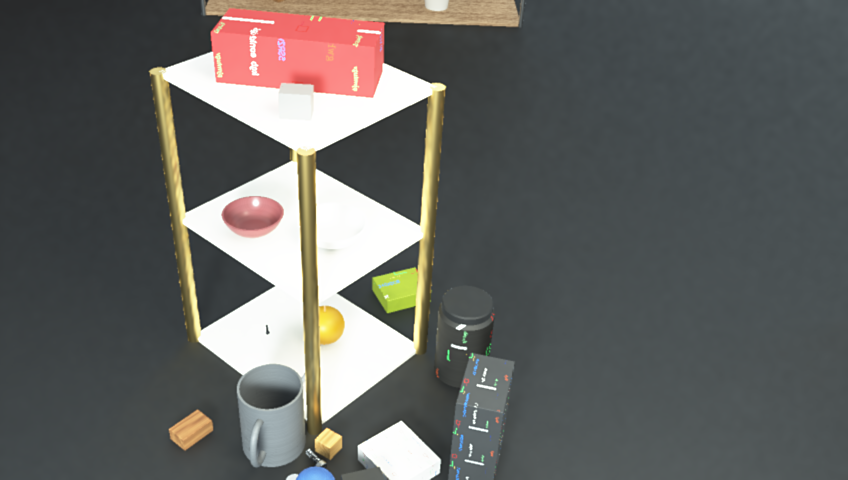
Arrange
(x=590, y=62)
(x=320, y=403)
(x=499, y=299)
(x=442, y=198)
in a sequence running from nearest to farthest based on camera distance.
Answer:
(x=320, y=403), (x=499, y=299), (x=442, y=198), (x=590, y=62)

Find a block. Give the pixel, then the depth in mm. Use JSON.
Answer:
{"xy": [191, 429], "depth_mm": 1251}

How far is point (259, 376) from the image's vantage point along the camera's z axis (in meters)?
1.241

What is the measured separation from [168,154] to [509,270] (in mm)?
660

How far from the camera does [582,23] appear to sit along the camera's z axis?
2551 mm

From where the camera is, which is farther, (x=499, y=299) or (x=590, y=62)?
(x=590, y=62)

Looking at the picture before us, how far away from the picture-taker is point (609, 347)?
1.462 meters

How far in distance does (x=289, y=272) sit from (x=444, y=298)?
244 millimetres

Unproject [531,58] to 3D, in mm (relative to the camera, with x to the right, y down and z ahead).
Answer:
(281, -474, 2344)

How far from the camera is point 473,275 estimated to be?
5.238 ft

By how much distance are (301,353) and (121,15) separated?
1439mm

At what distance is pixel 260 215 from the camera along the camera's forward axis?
1.293 m

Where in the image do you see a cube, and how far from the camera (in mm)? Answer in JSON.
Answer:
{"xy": [328, 443], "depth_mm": 1237}

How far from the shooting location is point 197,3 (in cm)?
252.7

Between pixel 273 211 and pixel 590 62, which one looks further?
pixel 590 62

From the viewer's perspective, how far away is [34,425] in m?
1.271

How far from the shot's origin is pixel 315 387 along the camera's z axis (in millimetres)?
1226

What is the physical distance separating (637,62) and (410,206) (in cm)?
92.7

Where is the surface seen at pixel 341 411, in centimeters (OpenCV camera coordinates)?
(-12.1, 25.2, 132.1)
